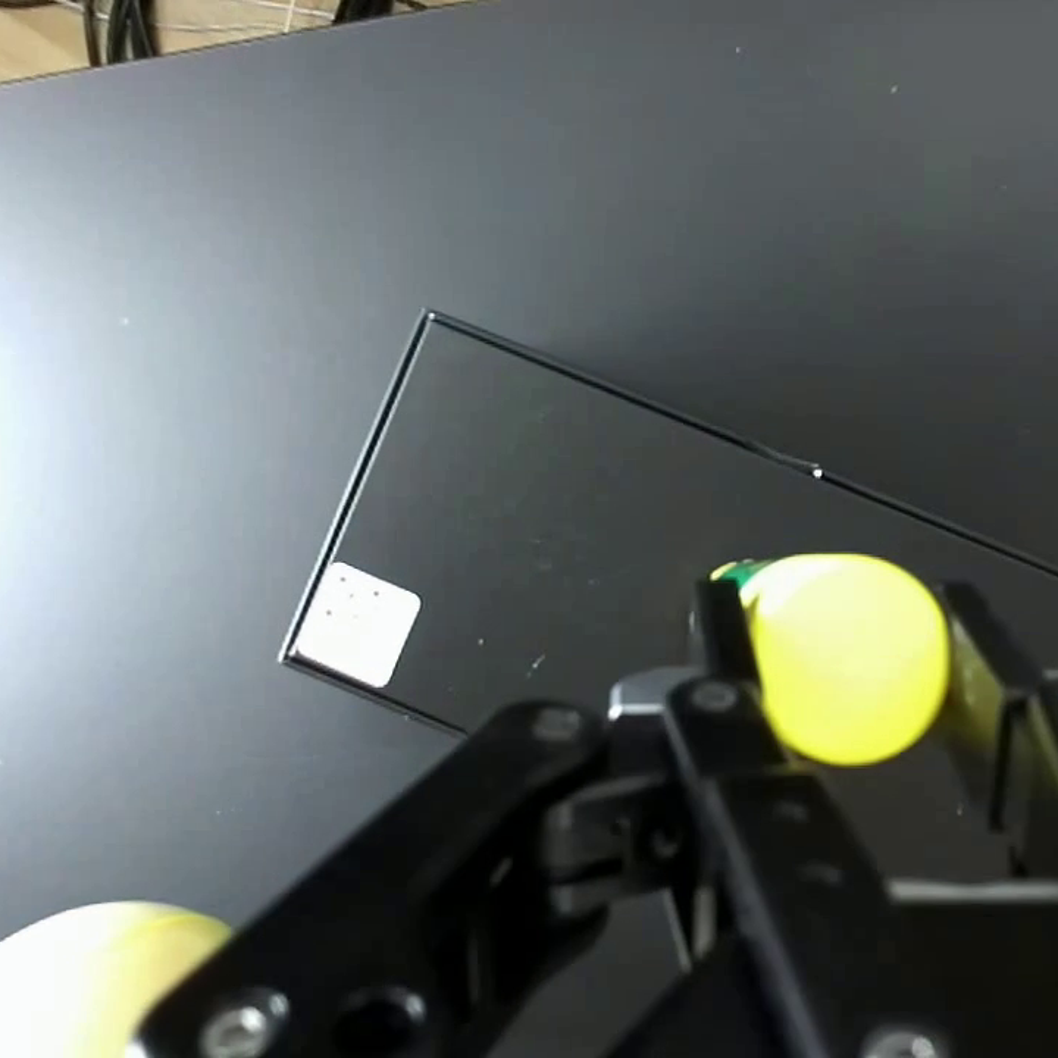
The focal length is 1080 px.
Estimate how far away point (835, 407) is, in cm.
35.0
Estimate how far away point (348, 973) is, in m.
0.084
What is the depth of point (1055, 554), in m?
0.347
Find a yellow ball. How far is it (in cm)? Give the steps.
Position in the image: (848, 622)
Edges: (832, 554), (875, 761)
Size in the image = √((875 − 832)² + (761 − 554)²) = 211 px
Physical size ≈ 3.0 cm
Distance from the camera = focal length × physical size ÷ size in the image = 1080 × 3.0 ÷ 211 = 15.4 cm
